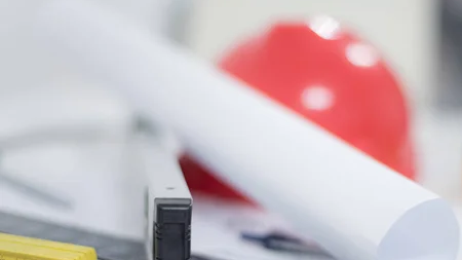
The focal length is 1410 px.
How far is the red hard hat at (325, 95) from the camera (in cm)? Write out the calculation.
Opposite edges: (179, 160), (414, 159)
True span ≈ 20.3 cm
Span in the image = √((414 − 179)² + (160 − 159)²) = 235 px
Depth = focal length × true span / span in the image = 1410 × 20.3 / 235 = 121.8 cm
